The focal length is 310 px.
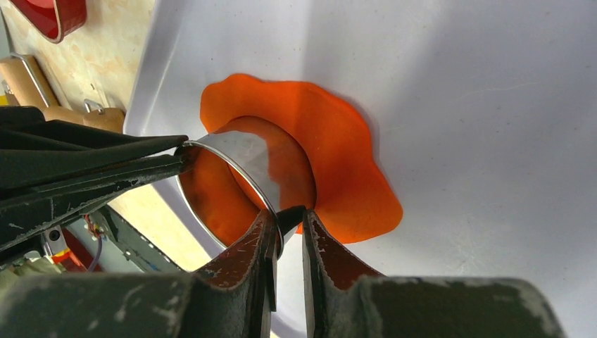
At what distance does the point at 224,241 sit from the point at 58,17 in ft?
0.561

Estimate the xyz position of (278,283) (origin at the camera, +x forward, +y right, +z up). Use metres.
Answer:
(0.232, -0.016, -0.086)

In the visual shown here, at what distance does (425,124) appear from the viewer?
104 millimetres

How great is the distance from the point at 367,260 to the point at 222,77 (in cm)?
11.8

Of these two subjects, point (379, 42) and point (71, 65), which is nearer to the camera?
point (379, 42)

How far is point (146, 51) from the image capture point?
174 millimetres

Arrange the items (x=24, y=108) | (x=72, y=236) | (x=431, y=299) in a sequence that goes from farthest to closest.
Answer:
(x=72, y=236)
(x=24, y=108)
(x=431, y=299)

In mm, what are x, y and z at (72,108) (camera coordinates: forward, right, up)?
(316, -238, 65)

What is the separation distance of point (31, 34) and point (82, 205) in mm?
264

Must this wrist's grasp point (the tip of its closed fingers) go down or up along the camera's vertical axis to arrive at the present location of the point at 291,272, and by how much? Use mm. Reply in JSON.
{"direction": "down", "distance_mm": 50}

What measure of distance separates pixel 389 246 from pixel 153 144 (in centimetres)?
11.6

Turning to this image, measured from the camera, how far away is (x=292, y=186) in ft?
0.428

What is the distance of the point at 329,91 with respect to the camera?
0.391 ft

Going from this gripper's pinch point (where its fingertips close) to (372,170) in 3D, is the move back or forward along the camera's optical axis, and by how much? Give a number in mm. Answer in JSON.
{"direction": "back", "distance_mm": 24}

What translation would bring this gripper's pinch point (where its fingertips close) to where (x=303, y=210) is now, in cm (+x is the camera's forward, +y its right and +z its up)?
(-1.3, 0.6, 0.3)

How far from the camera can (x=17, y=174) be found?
10.8cm

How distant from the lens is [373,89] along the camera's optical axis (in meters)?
0.108

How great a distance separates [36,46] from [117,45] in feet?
0.518

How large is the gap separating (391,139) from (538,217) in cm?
5.3

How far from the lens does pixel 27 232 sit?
112 mm

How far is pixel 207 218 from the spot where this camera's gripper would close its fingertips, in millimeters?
51

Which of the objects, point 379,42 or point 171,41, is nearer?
point 379,42

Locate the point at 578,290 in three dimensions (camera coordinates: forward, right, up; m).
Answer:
(0.101, 0.094, -0.040)

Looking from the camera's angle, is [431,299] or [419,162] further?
[419,162]

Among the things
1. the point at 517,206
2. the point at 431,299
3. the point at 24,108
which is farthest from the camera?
the point at 24,108

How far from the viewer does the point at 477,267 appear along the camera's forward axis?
0.119 metres

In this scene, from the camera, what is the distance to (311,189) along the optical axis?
14.2 cm
